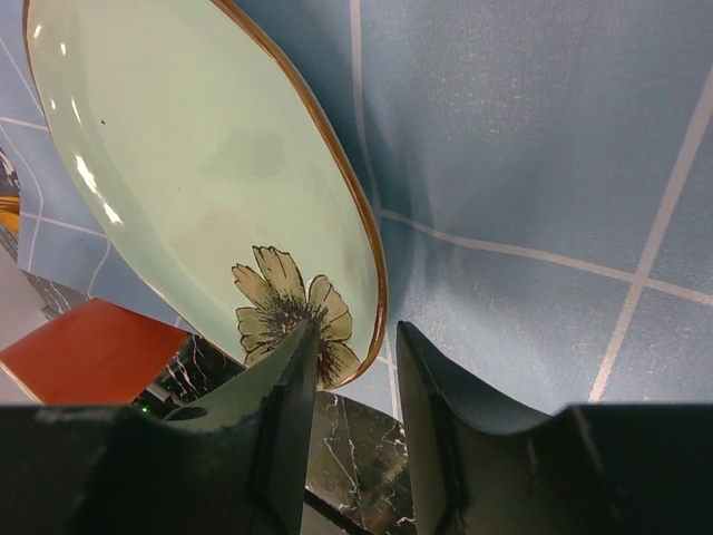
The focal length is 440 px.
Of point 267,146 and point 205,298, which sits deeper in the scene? Point 205,298
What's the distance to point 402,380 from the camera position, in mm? About 127 millimetres
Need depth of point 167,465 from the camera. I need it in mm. About 42 millimetres
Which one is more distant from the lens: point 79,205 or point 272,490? Point 79,205
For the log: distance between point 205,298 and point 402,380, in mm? About 161 millimetres
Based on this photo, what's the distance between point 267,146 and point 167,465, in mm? About 131 millimetres
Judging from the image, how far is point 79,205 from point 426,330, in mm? About 292 millimetres
